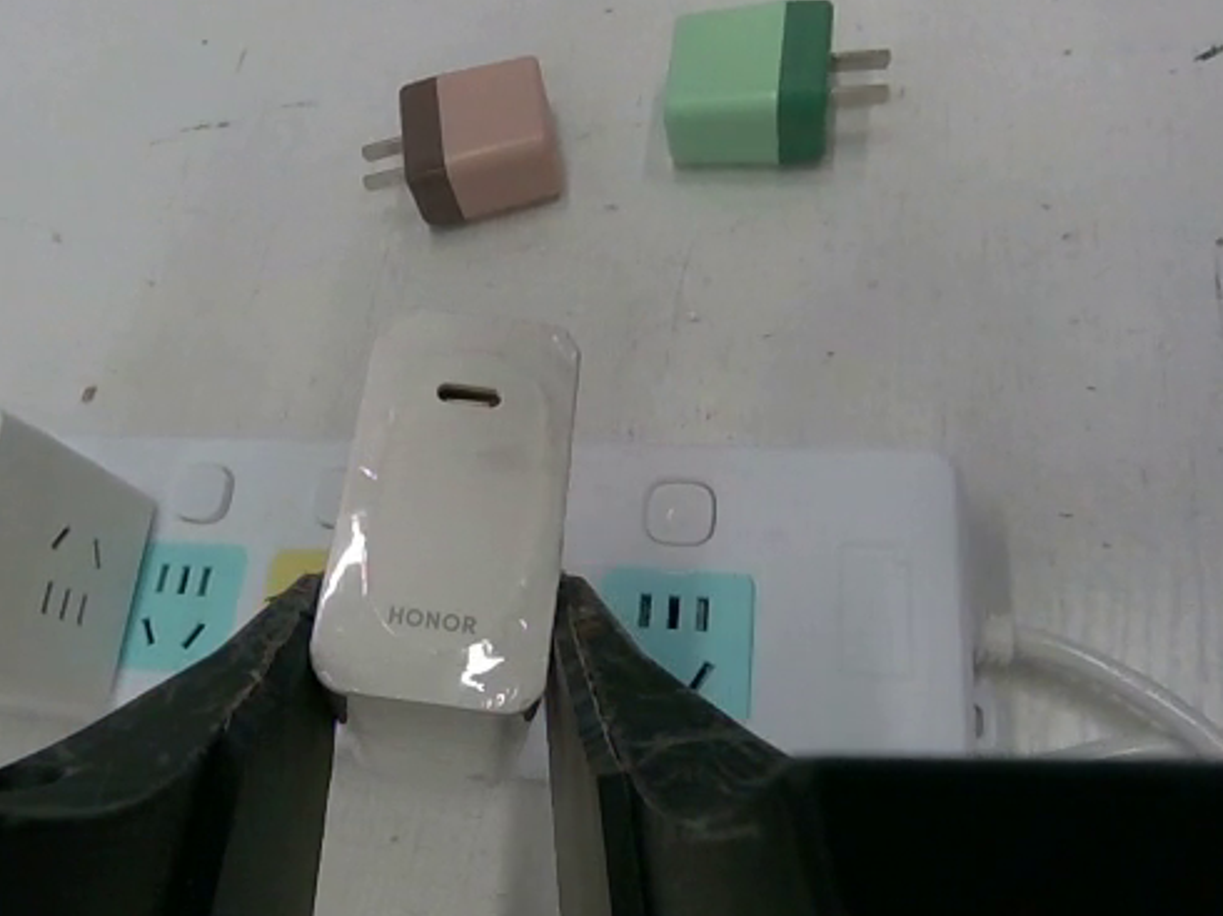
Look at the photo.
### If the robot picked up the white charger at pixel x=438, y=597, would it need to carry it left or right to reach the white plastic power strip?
Right.

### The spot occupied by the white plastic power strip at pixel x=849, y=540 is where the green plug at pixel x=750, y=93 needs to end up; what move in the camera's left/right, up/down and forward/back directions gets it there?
Right: 0.006 m, down: 0.120 m, back: 0.056 m.

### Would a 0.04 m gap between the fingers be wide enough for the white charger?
Yep.

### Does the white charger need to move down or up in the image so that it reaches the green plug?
Up.

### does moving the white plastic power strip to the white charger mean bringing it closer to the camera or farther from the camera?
Closer.

